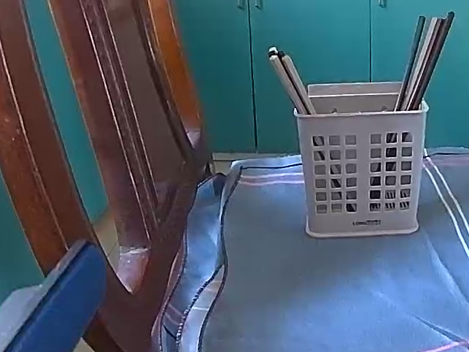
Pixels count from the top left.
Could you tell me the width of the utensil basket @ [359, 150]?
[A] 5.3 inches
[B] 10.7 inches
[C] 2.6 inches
[A]
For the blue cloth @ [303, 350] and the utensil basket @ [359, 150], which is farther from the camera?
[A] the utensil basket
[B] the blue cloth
[A]
